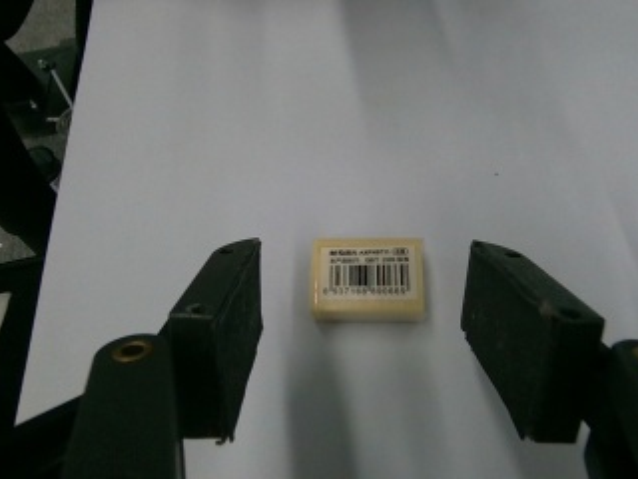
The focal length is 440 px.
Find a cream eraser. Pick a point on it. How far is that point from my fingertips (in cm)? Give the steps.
Where the fingertips would meet: pixel (354, 264), depth ≈ 11.2 cm
Cream eraser: pixel (365, 284), depth ≈ 12.4 cm
Ahead = object depth − fingertip depth = 12.4 − 11.2 = 1.2 cm
Right of the fingertips ≈ 0.4 cm
Down from the fingertips ≈ 0.6 cm
Total distance = √(ahead² + right² + down²) = √(1.2² + 0.4² + 0.6²) = 1.4 cm
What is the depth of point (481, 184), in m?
0.148
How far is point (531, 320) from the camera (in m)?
0.072
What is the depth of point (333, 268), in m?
0.127
